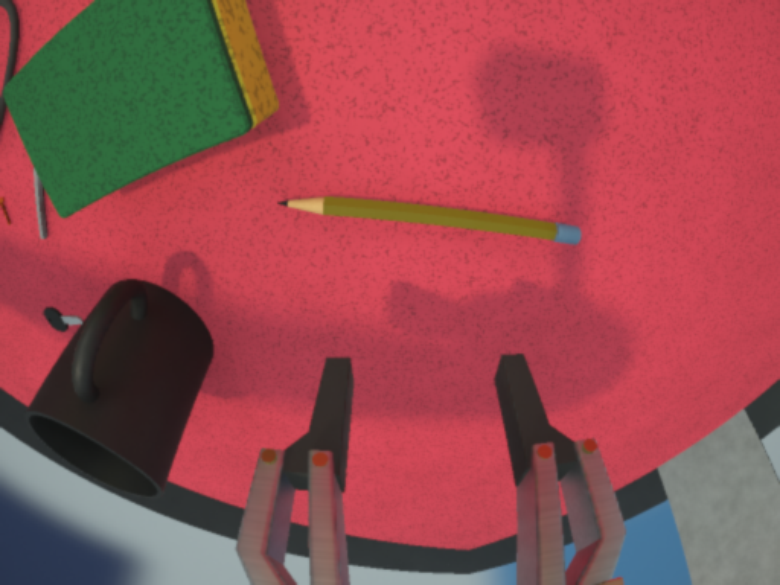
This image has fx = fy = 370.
Distance the end effector must still advance to draw level with the key at (60,319) (cm)? Leave out the unit.
6.0

The spot at pixel (727,242) right of the gripper?
Yes.

Distance from the jaw tips to the sponge at (137,93) along the approach axis (cm)? Leave out the unit.
2.6

How far are you from the driver bit at (40,206)? Measure from the fingertips. (in cm) Leave out the unit.
23.1

What advance is still needed to bring the fingertips level with the spot at pixel (727,242) (cm)? Leave out the unit.
6.2

What's the distance from the claw tips to the mug at (130,389) (cm)? Leave out the unit.
13.7

Are my fingertips within 4 centimetres of the pencil at (437,217)?
No.

Current distance from fingertips to the spot at pixel (625,78) (cm)? Leave out the unit.
14.5

